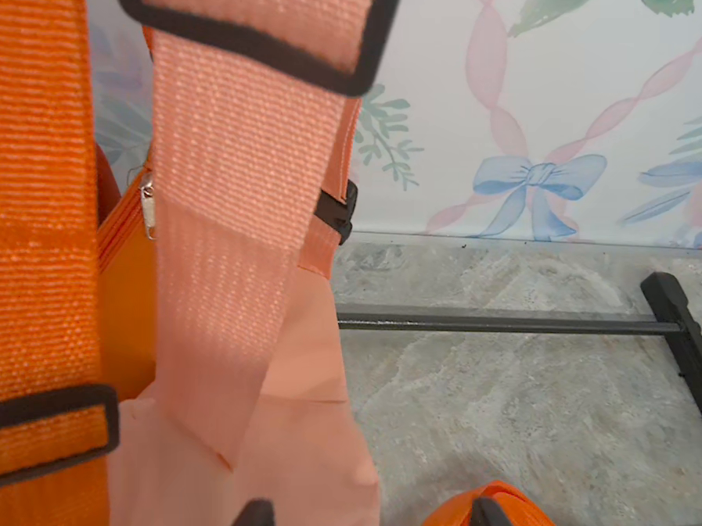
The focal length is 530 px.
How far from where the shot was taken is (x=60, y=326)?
0.357 feet

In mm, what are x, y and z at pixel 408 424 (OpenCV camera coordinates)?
(47, 119, 429)

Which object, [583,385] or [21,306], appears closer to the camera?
[21,306]

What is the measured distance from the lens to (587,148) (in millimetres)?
509

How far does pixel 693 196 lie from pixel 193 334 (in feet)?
2.079

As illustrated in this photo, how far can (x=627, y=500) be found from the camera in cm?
43.3

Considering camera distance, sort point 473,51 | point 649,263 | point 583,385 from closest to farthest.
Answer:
point 473,51
point 583,385
point 649,263

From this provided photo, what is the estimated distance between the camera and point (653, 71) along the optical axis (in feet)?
1.468

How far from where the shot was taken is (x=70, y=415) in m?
0.116

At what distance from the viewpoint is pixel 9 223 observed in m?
0.096

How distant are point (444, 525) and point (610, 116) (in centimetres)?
36.8

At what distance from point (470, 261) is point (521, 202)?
0.287 feet

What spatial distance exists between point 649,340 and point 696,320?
78 millimetres

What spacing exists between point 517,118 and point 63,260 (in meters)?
0.442

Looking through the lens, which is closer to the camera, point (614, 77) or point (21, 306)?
point (21, 306)

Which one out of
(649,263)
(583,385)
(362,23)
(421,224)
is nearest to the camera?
(362,23)

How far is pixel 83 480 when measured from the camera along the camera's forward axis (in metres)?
0.129

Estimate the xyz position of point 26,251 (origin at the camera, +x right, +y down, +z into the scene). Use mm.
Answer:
(-59, -2, 99)

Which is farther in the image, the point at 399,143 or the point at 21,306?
the point at 399,143

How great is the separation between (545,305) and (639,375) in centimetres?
10.4

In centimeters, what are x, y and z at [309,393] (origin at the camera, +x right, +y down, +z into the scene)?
(-2.7, 8.2, 36.7)

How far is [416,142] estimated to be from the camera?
0.478 meters

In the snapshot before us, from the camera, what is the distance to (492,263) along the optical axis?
546 mm
